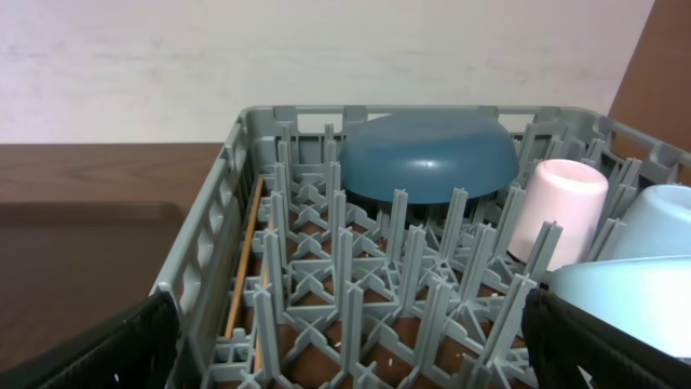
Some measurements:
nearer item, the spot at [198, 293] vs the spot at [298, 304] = spot at [198, 293]
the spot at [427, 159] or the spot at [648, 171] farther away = spot at [648, 171]
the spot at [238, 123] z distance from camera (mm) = 419
